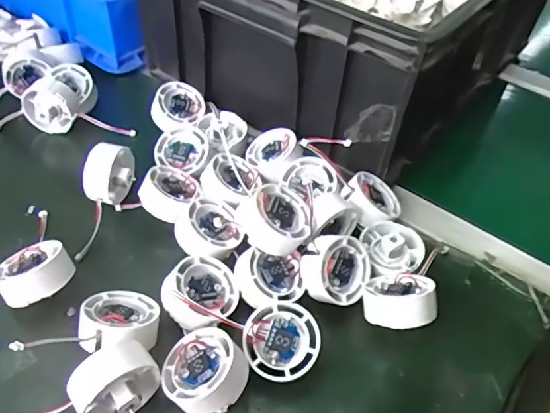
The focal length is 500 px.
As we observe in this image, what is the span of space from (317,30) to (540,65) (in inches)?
30.63

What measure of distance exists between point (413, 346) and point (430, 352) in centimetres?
1.3

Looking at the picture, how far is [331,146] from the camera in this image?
0.50 meters

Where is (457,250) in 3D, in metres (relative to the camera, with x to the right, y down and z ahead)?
(0.163, 0.040, 0.453)

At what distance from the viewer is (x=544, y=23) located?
3.165 feet

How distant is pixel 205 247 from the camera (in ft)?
1.34

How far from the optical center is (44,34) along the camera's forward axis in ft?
2.08

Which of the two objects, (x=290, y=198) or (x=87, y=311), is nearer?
(x=87, y=311)

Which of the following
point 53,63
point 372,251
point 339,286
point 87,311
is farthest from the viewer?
point 53,63

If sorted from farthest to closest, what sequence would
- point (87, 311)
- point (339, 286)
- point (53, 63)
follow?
point (53, 63), point (339, 286), point (87, 311)

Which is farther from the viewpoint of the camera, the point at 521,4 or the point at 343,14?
the point at 521,4

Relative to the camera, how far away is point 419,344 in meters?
0.38

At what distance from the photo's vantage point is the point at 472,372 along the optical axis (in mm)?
375

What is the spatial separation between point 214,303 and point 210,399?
3.03 inches

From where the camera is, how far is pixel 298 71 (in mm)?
477

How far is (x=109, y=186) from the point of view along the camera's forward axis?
0.46 m

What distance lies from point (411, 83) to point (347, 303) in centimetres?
18.6

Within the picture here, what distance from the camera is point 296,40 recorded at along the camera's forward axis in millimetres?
448

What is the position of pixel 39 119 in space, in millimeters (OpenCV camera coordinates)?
(-250, -92, 531)

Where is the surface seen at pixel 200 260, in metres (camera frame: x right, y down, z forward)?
(-0.058, 0.042, 0.391)

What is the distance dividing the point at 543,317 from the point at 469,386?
99 millimetres

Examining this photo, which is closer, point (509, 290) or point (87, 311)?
point (87, 311)

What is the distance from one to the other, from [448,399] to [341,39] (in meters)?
0.30
